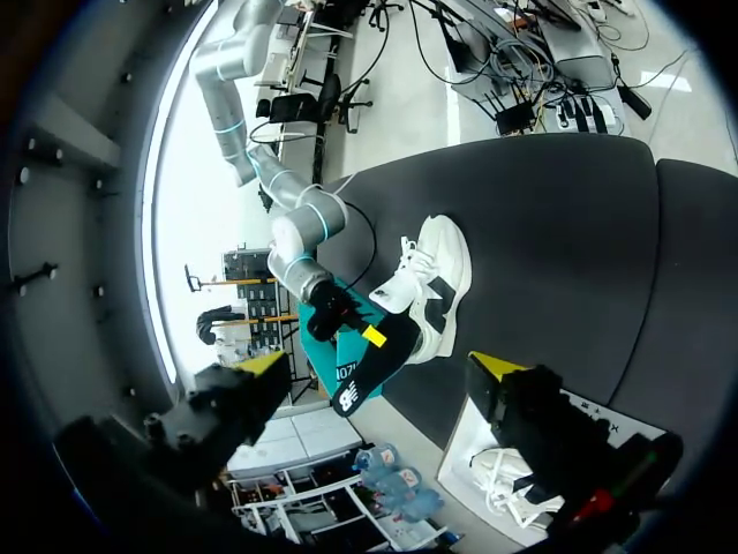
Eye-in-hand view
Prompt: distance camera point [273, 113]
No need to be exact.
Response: The picture puts point [273, 113] at a depth of 2.0 meters.

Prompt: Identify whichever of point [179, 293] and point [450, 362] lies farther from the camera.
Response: For point [179, 293] versus point [450, 362], the deeper object is point [179, 293].

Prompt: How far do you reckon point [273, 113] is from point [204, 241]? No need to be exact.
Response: The vector from point [273, 113] to point [204, 241] has a length of 1.9 meters.

